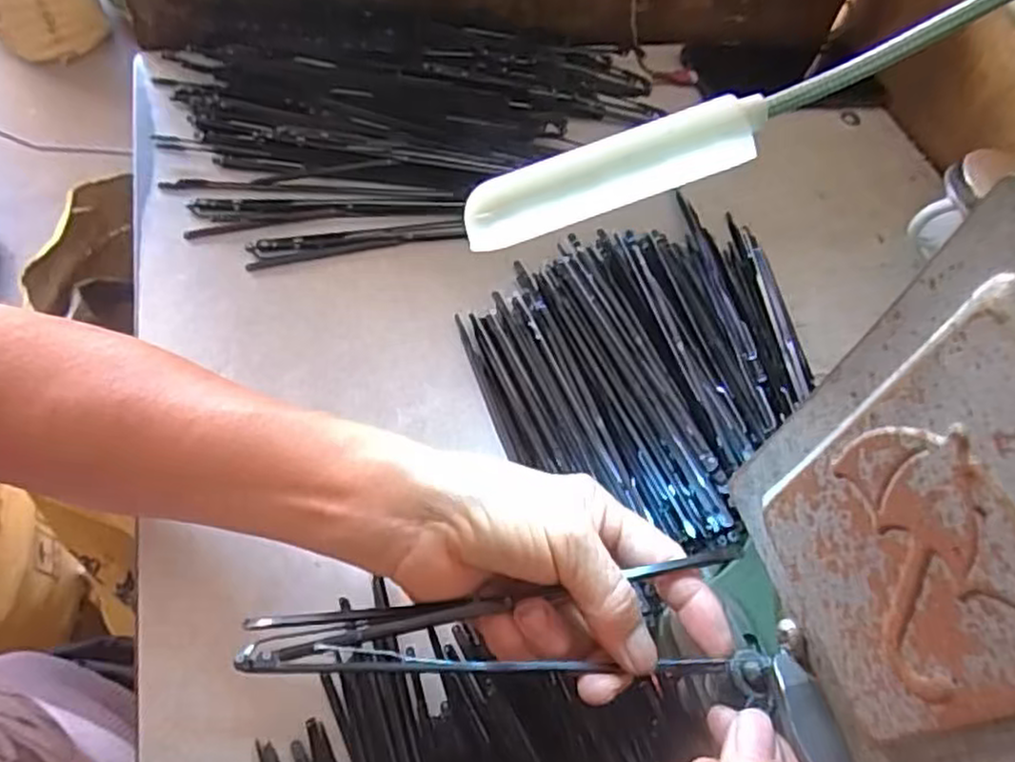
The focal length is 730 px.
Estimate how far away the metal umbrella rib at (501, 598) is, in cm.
26.2
